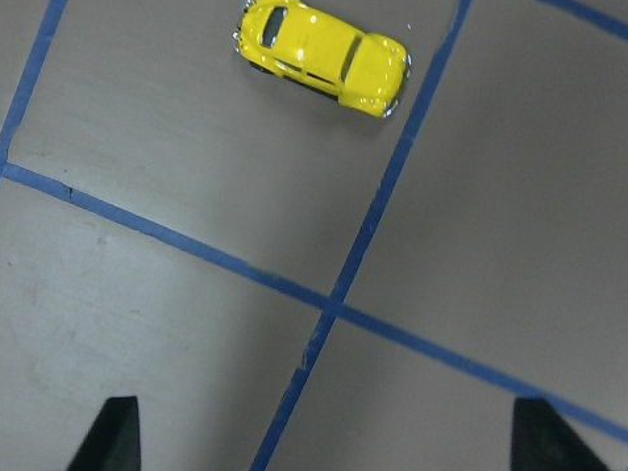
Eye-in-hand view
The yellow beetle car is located twenty-six centimetres from the end effector's fingertips.
